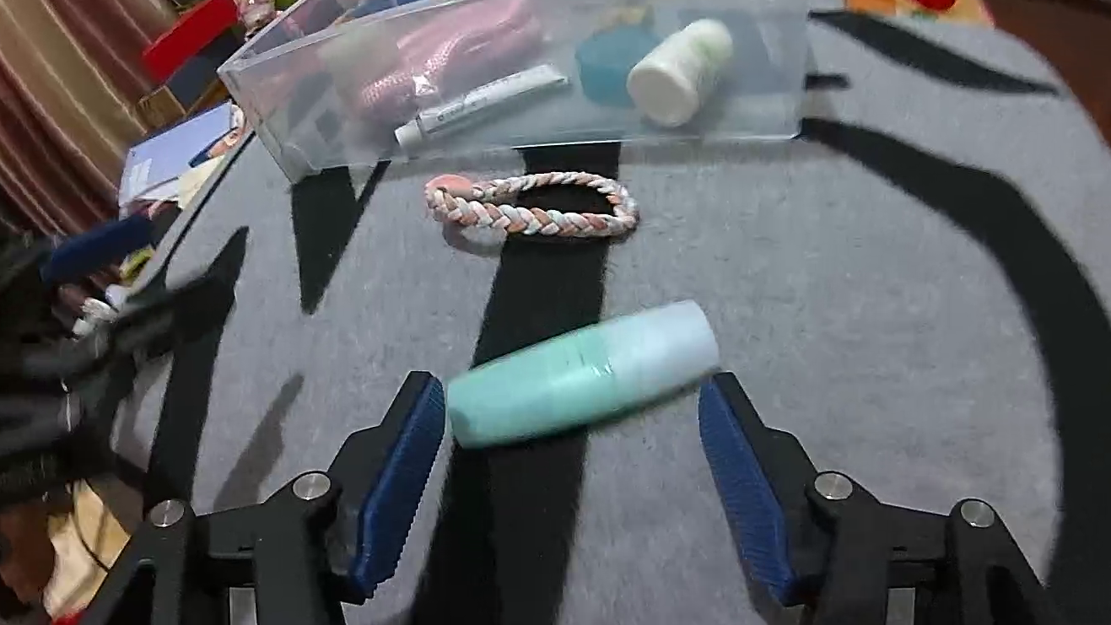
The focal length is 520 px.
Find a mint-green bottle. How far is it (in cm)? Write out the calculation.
Pixel: (589, 374)
Edges: (565, 334), (596, 422)
Apparent size = sqrt((596 - 565)**2 + (422 - 334)**2) = 93 px
Real size ~ 2.4 cm
Distance = focal length * real size / apparent size = 520 * 2.4 / 93 = 13.4 cm
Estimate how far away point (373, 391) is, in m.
0.153
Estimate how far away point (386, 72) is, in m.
0.194
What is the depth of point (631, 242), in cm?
16.8
